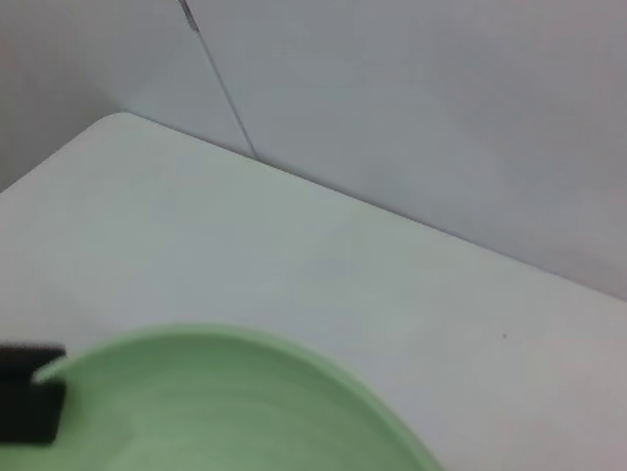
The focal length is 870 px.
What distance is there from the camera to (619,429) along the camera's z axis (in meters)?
0.415

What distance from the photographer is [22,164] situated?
1276 millimetres

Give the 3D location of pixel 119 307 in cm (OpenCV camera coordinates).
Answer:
(-13.3, 4.9, 59.7)

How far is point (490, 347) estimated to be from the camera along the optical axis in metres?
0.471

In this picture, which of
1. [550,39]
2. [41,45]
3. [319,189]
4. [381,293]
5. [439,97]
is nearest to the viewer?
[550,39]

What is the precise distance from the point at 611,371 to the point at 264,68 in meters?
0.276

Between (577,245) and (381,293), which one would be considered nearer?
(577,245)

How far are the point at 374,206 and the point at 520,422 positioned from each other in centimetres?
19.6

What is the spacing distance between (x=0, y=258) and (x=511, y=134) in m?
0.442

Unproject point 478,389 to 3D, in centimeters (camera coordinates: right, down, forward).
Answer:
(8.4, 7.8, 45.4)

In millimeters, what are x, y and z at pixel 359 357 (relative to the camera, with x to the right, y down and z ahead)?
(26, 68, 494)

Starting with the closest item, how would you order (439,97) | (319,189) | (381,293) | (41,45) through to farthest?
(439,97) < (381,293) < (319,189) < (41,45)

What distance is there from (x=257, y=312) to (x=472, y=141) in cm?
17.8

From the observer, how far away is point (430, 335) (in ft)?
1.606

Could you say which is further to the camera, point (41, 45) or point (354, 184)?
point (41, 45)

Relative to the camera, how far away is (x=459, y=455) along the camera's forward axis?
0.428 meters

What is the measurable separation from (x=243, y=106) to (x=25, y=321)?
0.219 metres

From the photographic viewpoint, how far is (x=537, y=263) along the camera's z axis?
19.48 inches

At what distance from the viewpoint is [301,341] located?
1.697ft

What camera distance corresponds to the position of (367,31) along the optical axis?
0.451 m

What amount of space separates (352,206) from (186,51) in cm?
16.7

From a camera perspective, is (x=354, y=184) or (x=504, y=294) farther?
(x=354, y=184)

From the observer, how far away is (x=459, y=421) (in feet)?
1.454
